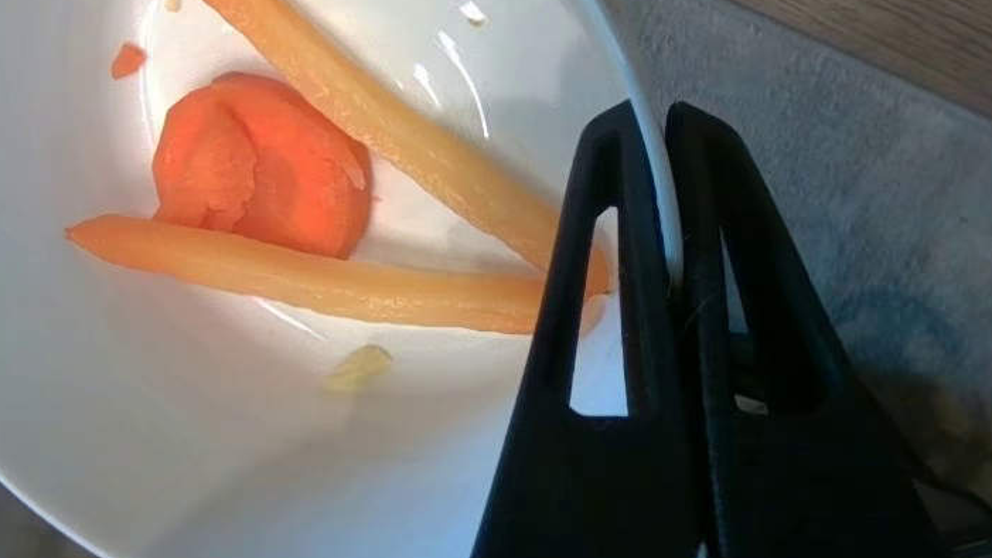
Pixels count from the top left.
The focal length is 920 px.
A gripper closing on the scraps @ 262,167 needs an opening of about 35 mm.
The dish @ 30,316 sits 142 mm from the camera.
